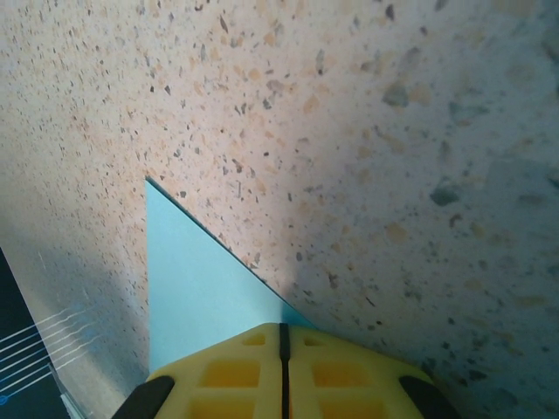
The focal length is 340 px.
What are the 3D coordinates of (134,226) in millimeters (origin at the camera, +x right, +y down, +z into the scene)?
(-62, 6, 144)

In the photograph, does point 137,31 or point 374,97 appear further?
point 137,31

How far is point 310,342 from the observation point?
0.08 meters

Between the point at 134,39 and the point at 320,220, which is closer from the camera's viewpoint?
the point at 320,220

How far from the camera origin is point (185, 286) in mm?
128

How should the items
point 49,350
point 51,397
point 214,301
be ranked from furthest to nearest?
point 51,397 > point 49,350 > point 214,301

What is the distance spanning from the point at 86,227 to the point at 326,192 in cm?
17.1

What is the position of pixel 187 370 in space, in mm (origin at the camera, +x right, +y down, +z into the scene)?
(-18, 30, 65)

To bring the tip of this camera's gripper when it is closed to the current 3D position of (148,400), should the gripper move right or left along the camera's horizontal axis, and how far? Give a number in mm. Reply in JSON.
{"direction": "left", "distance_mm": 23}

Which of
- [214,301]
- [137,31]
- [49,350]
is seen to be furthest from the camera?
[49,350]

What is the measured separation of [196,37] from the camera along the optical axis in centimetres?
8.0

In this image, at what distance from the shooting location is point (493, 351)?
0.186 ft

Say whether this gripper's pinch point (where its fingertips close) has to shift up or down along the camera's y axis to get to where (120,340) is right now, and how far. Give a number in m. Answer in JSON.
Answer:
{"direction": "down", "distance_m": 0.050}

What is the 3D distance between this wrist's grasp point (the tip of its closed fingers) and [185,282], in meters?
0.05

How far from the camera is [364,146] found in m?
0.06

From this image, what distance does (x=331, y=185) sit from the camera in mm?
68

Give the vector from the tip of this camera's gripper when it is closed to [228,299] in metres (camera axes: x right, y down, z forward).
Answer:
(-0.018, -0.007, 0.017)

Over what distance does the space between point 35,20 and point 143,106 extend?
84 mm

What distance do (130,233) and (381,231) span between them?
0.12 metres

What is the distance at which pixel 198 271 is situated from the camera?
117mm

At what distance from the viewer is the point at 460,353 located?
61 millimetres

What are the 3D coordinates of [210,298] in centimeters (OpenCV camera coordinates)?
(-2.4, 3.0, 11.8)

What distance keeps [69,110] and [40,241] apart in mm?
208

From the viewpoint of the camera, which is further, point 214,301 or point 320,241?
point 214,301

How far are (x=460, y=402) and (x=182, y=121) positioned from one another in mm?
92

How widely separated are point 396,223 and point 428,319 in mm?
19

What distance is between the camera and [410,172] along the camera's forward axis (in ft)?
0.18
